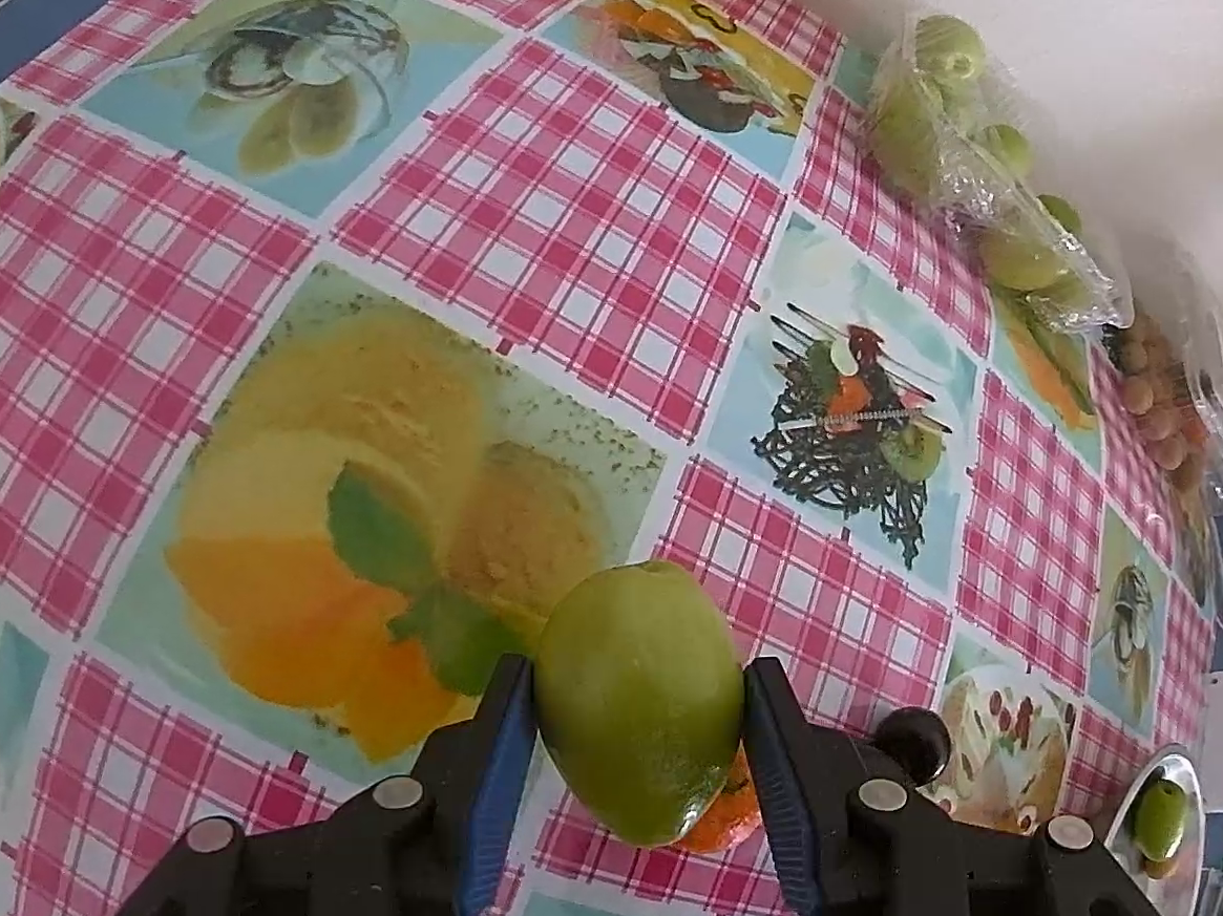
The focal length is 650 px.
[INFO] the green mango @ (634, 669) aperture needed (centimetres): 4
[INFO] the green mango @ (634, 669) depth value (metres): 0.10
